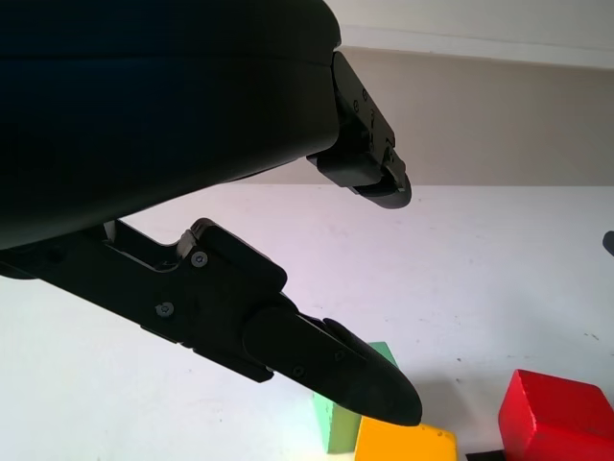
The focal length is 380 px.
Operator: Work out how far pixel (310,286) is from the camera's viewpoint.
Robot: 40.0 cm
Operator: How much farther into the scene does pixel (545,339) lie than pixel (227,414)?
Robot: 9.2 cm
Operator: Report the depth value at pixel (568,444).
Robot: 20.5 cm
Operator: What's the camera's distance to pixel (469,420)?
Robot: 26.1 cm
